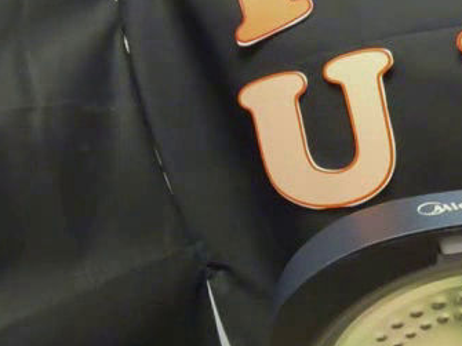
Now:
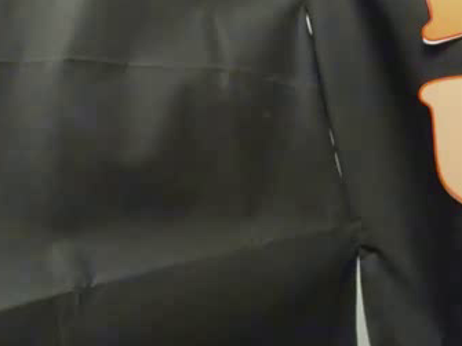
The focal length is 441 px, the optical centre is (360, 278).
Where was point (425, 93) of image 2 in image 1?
[244, 97]
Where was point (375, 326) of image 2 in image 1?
[241, 344]
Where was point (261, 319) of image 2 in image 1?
out of view
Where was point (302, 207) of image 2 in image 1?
[135, 236]
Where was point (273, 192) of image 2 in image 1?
[102, 225]
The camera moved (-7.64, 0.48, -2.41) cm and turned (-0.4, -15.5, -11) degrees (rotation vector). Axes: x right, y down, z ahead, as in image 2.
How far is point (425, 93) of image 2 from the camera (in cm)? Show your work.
Same point in image 1: (244, 97)
Lens distortion: too large to triangulate
Estimated depth ≈ 90.7 cm
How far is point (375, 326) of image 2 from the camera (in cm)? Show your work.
Same point in image 1: (241, 344)
Lens distortion: too large to triangulate
Estimated depth ≈ 117.3 cm
